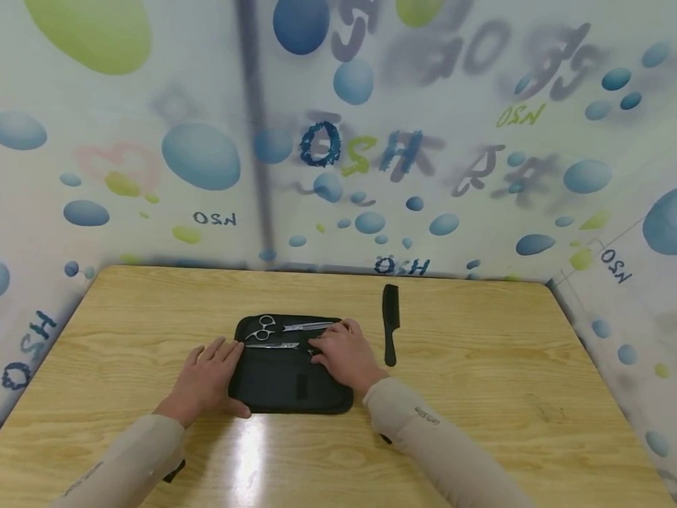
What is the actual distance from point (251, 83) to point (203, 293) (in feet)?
1.453

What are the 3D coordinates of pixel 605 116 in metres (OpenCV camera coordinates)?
(0.375, -0.215, 0.480)

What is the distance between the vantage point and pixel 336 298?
697 millimetres

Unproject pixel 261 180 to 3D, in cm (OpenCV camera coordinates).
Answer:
(-12.7, -13.6, 55.1)

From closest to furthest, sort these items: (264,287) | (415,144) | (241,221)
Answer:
(415,144), (241,221), (264,287)

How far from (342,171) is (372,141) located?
6.9 centimetres

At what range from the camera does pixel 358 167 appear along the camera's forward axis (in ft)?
1.774

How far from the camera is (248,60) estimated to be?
0.403m

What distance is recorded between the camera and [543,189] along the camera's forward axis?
1.961ft

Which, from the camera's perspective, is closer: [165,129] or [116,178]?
[165,129]

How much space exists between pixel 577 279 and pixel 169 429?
0.803 metres

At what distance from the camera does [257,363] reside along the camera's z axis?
57.4 centimetres

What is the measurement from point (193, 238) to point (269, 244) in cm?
14.9

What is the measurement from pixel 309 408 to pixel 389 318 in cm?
24.5

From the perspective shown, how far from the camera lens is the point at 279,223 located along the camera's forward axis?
64.4 centimetres

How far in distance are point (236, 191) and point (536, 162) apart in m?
0.505

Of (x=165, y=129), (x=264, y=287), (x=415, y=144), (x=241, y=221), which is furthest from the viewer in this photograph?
(x=264, y=287)

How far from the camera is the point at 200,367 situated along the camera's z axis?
499mm

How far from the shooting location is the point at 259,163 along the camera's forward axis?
525 millimetres

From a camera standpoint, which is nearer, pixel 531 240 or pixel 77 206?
pixel 77 206

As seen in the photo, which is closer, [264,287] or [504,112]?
[504,112]

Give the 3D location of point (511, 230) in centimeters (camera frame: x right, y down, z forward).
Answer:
(34.6, -5.2, 68.0)

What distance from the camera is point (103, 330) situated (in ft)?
1.957
